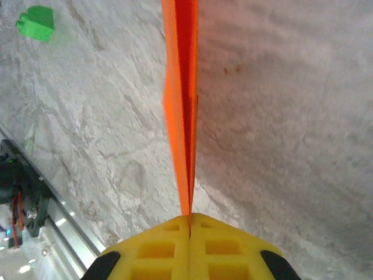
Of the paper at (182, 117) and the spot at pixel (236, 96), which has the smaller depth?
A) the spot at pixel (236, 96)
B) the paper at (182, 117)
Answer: B
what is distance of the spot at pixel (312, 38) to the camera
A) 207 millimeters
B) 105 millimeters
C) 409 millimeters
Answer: B
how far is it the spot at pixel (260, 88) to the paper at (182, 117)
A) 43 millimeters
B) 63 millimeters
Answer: B
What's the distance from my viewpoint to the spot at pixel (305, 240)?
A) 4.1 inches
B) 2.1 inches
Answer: A
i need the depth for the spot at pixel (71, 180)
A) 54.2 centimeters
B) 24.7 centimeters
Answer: B
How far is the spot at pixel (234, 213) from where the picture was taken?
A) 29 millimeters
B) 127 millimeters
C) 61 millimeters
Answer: B
